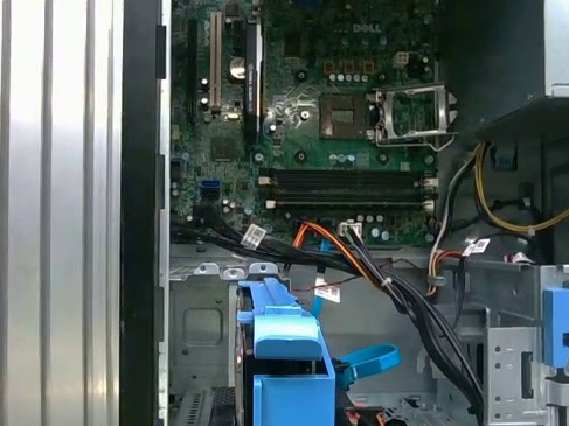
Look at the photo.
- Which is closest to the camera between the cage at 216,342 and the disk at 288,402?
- the disk
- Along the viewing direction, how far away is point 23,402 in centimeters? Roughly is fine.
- 40 cm
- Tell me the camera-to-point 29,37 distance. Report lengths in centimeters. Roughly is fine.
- 43 cm
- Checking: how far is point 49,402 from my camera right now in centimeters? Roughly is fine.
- 41 cm
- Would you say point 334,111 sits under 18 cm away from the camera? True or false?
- false
